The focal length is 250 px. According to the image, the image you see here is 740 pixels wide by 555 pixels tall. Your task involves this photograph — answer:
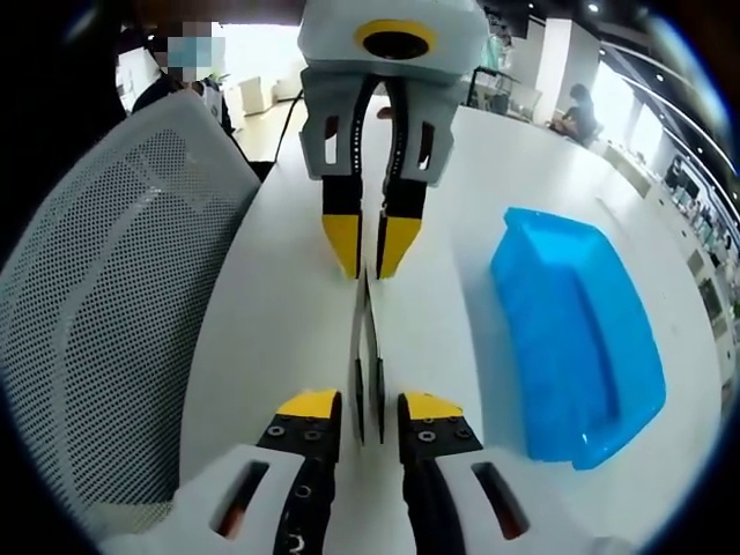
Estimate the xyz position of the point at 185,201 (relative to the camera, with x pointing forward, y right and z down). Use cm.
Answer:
(16.6, -17.1, -7.4)

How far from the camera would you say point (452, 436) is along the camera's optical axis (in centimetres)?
6.6

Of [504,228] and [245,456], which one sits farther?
[504,228]

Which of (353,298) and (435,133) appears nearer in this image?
(435,133)

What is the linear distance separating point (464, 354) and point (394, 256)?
7.5 centimetres

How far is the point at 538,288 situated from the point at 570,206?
270mm

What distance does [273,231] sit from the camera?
0.657ft

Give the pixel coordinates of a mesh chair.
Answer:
(128, 266)

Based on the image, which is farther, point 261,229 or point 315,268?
point 261,229

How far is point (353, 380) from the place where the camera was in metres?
0.130

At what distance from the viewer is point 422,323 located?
15.3cm

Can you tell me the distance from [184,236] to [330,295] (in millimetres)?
146

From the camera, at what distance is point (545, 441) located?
3.48 inches

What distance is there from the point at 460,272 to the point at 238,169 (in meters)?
0.247

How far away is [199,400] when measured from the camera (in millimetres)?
112

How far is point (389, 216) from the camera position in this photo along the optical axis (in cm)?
13.3

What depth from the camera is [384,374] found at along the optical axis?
0.436 ft

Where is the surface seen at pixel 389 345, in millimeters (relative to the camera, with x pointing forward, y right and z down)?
(143, 10, 37)
